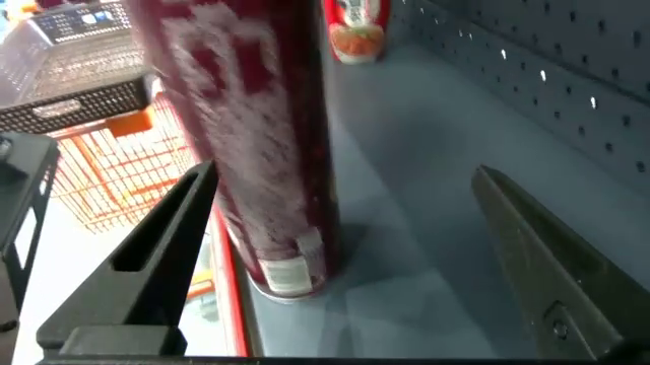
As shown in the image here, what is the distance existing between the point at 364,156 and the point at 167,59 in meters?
0.247

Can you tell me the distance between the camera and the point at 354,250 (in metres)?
0.258

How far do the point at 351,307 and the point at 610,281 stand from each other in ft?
0.567

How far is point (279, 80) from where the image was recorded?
4.50 inches

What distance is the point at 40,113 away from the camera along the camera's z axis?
0.634m

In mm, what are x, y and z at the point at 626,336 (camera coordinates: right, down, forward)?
(57, 29, 63)

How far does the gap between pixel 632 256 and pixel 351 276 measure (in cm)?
19.8

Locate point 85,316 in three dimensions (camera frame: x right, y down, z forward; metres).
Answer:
(-0.047, 0.027, 0.067)

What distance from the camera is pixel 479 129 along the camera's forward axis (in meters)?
0.343

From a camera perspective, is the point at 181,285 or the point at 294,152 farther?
the point at 294,152

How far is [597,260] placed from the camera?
0.078 m

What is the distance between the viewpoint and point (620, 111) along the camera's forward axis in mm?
264

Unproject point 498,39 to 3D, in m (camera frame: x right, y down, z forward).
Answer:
(0.187, -0.150, 0.354)

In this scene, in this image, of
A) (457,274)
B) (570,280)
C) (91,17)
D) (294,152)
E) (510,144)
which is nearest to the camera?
(570,280)

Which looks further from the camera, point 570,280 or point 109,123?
point 109,123

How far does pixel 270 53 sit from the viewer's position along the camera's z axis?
0.107 metres

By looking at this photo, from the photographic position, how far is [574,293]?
7.2 cm

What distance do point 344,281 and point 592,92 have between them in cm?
26.0

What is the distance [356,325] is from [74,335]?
7.16 inches

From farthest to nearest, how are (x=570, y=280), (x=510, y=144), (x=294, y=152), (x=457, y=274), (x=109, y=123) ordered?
(x=109, y=123), (x=510, y=144), (x=457, y=274), (x=294, y=152), (x=570, y=280)

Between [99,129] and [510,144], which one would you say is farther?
[99,129]

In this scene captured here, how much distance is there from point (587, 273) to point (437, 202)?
0.214m

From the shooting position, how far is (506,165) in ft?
0.998
